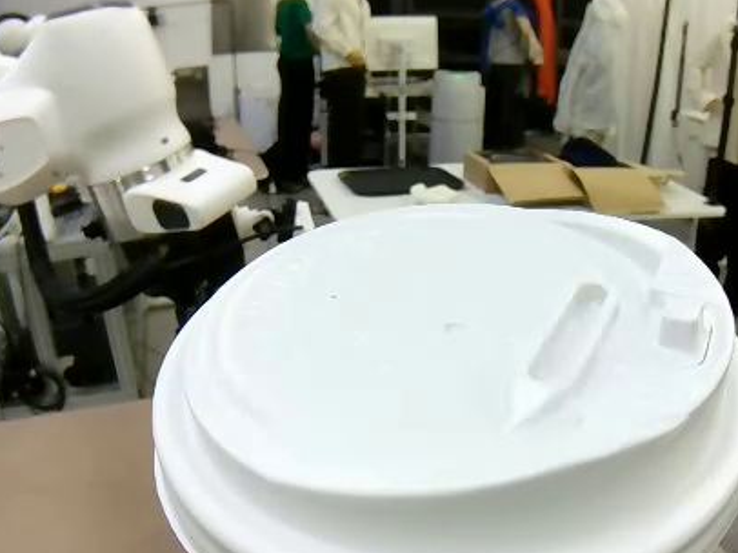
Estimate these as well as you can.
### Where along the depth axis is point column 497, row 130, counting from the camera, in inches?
208.5 in

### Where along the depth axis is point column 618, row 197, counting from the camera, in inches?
69.2 in

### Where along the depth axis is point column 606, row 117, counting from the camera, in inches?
135.7 in

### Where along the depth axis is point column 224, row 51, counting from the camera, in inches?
228.7 in

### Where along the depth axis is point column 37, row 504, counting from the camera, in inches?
28.4 in

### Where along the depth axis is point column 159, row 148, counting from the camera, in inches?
18.3 in

